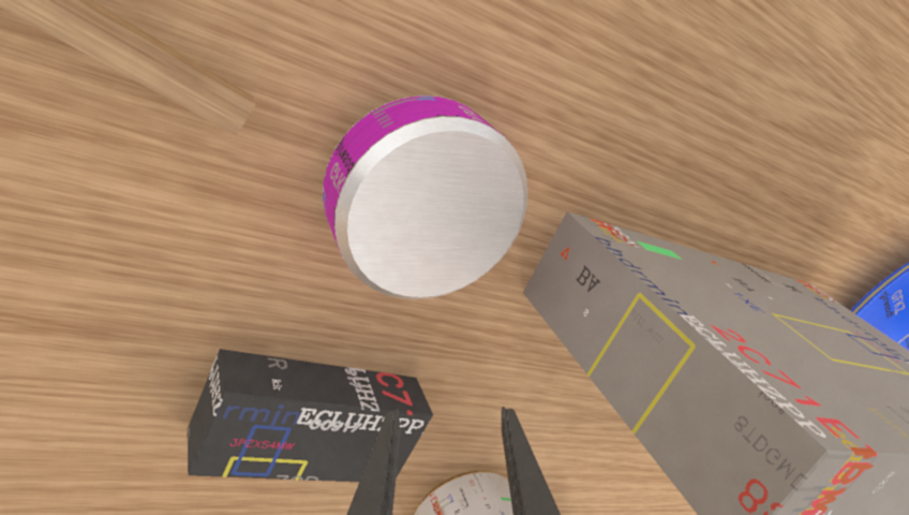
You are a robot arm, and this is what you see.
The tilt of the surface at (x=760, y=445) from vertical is 0°.
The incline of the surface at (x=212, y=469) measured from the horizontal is 0°.
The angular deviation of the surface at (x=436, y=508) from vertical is 0°.
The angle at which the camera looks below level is 51°.
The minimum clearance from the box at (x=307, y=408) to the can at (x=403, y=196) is 64 mm.
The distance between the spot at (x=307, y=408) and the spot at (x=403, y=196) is 115 mm.
